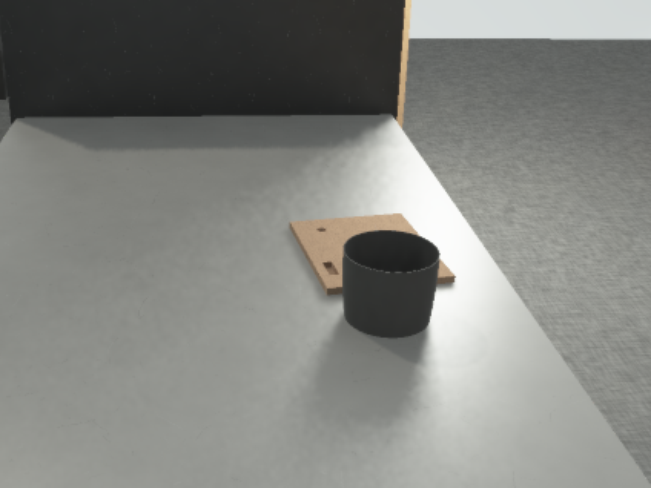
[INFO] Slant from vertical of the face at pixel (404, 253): 2 degrees
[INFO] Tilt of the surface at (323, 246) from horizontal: 0 degrees
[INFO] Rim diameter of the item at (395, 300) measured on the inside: 0.10 m
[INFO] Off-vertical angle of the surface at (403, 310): 4 degrees
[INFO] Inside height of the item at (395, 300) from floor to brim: 0.07 m
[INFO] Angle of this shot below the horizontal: 26 degrees
